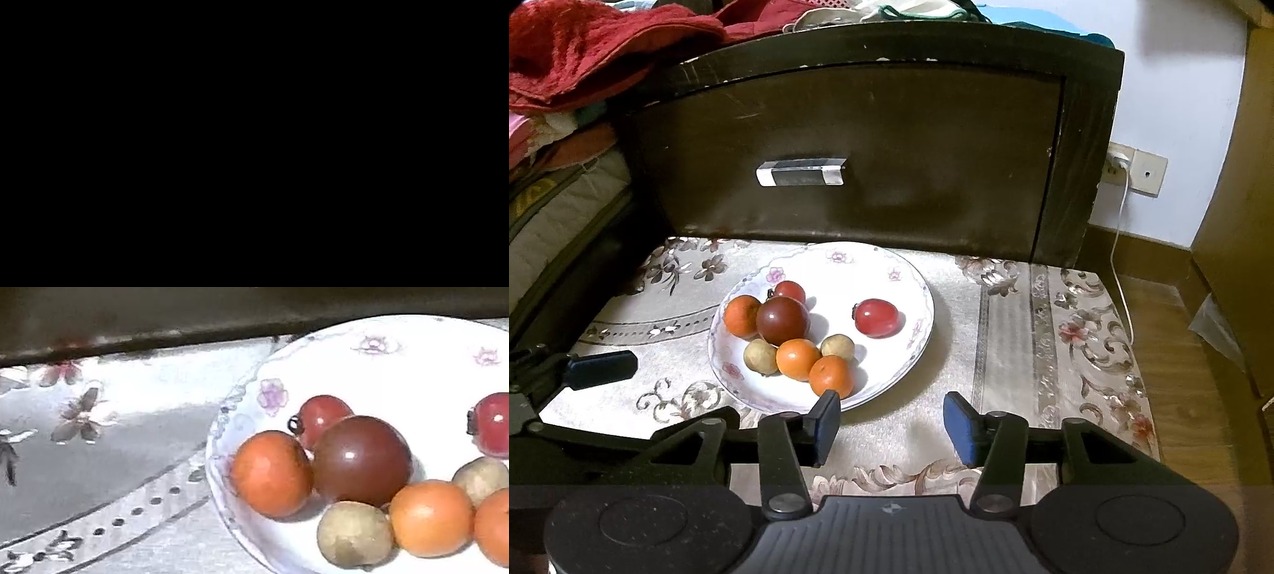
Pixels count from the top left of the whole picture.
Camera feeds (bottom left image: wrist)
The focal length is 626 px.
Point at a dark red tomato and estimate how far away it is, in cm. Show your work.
Location: (364, 460)
Opposite edges: (312, 455), (413, 465)
Span in the image = sqrt((413 - 312)^2 + (465 - 455)^2) = 101 px
True span ≈ 4.1 cm
Depth = focal length * true span / span in the image = 626 * 4.1 / 101 = 25.4 cm
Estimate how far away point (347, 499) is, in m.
0.247
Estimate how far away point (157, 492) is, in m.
0.288
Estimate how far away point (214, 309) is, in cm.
35.2
